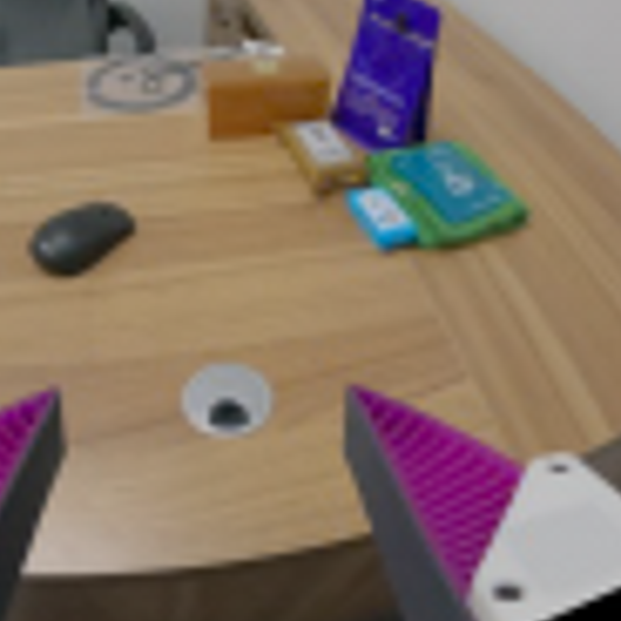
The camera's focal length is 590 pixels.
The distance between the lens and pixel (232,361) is 48.6 cm.
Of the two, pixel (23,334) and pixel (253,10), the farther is pixel (253,10).
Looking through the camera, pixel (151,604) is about 47.6 cm away.
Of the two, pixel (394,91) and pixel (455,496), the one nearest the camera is pixel (455,496).
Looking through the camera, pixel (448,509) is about 11.0 cm away.
